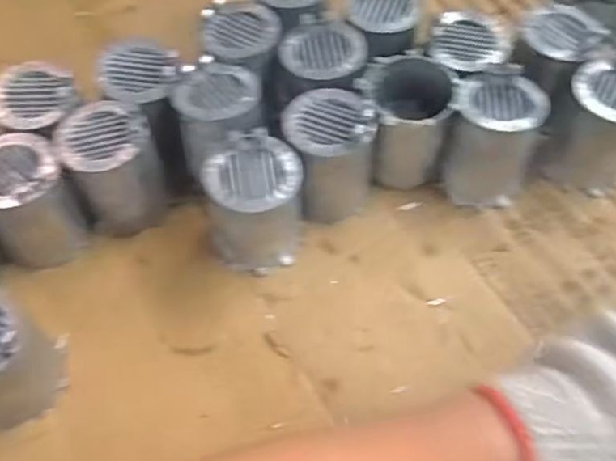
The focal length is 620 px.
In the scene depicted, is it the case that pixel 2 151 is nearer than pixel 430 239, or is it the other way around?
pixel 2 151

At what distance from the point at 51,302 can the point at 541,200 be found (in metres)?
0.529

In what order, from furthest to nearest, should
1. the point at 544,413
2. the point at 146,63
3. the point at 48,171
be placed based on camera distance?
the point at 146,63 → the point at 48,171 → the point at 544,413

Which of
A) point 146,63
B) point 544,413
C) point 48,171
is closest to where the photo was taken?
point 544,413

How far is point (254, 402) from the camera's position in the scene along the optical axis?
0.579m

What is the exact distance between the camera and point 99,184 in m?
0.588

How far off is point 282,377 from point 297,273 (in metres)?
0.110

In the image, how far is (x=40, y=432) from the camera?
56.4cm

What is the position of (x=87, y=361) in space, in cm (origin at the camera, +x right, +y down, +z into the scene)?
(-21.4, 12.7, 59.5)

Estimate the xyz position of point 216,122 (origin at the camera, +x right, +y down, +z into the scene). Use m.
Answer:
(-0.091, -0.106, 0.617)

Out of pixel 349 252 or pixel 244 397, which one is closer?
pixel 244 397

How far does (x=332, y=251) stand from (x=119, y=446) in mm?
281

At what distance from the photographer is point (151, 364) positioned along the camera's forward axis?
595 millimetres

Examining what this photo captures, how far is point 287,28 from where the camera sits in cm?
66.1

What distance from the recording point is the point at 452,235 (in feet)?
2.171

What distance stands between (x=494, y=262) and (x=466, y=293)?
50mm

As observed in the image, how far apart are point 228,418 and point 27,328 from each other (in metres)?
0.217

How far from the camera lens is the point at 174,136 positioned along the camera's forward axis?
0.638 m

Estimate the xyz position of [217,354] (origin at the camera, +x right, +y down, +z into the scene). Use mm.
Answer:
(-88, 121, 600)

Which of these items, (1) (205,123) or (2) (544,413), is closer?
(2) (544,413)

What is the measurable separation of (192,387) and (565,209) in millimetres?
437

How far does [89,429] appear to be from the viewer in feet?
1.856

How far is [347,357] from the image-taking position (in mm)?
601
